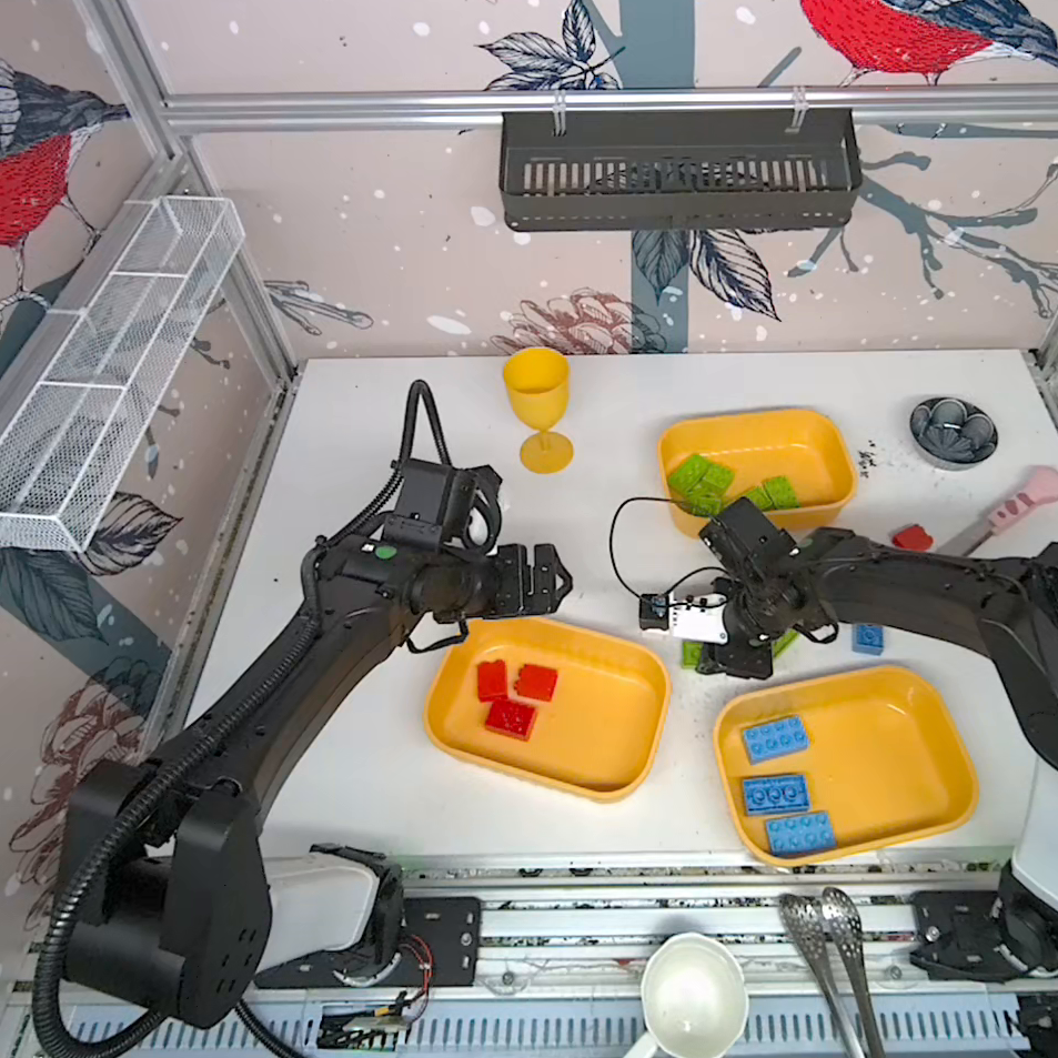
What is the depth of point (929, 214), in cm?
111.7
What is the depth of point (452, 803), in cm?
83.9
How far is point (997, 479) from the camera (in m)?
1.09
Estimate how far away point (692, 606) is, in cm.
82.7
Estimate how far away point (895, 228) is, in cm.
113.0
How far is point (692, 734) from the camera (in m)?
0.88
